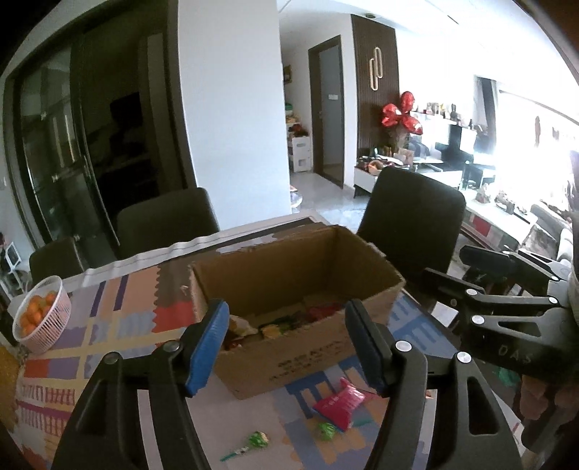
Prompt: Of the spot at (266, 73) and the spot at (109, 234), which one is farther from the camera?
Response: The spot at (109, 234), by depth.

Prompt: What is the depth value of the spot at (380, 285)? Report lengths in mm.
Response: 276 mm from the camera.

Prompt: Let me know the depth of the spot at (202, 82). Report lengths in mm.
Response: It's roughly 927 mm from the lens.

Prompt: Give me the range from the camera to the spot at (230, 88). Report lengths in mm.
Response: Looks like 1005 mm.

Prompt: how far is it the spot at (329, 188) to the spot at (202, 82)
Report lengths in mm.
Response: Roughly 2258 mm.

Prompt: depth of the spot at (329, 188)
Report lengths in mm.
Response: Maybe 2923 mm.

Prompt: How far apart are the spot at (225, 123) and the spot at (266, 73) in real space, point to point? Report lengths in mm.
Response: approx 395 mm

